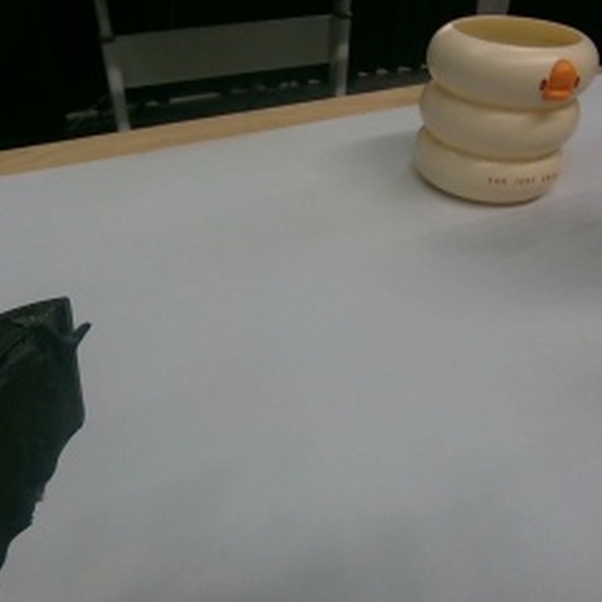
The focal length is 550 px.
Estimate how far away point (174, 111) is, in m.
2.064
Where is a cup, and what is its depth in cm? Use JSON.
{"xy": [512, 63], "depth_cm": 30.8}
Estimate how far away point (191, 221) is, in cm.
34.4
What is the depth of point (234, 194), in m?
0.373
